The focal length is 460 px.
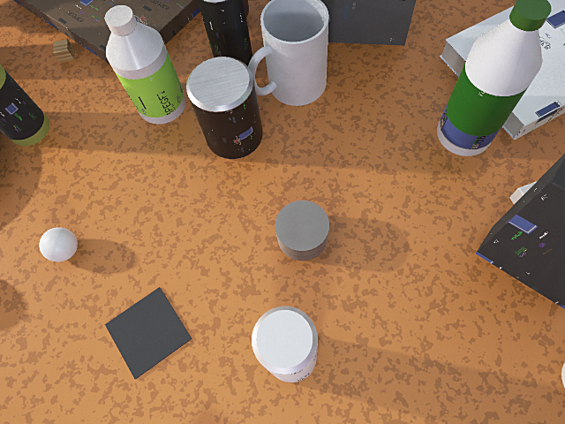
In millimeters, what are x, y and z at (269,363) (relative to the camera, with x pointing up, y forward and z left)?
(-118, 359, 10)

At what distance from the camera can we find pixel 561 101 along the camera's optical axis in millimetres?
554

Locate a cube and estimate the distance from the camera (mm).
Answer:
(64, 50), 650 mm

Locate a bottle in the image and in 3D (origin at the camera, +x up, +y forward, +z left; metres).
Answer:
[144,67], at (0.163, 0.519, 0.156)

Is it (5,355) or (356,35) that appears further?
(356,35)

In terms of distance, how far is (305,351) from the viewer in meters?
0.361

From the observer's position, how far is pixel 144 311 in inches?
20.27

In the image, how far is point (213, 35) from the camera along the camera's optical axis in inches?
22.47

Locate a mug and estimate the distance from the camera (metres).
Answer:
[291, 59], 0.533 metres

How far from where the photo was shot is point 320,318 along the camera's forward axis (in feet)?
1.648

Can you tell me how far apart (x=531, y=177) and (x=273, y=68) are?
33.8cm

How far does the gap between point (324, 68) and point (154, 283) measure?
1.092 feet

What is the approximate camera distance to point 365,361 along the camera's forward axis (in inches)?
18.98

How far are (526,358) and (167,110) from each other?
50.3 cm

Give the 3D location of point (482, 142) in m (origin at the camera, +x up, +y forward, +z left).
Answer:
(0.081, 0.541, -0.235)

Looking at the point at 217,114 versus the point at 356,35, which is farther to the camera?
the point at 356,35

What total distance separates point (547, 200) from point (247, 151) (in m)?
0.335

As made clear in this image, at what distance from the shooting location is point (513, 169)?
558 mm

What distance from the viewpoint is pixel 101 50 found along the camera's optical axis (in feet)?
2.089

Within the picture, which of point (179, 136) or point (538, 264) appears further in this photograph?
point (179, 136)
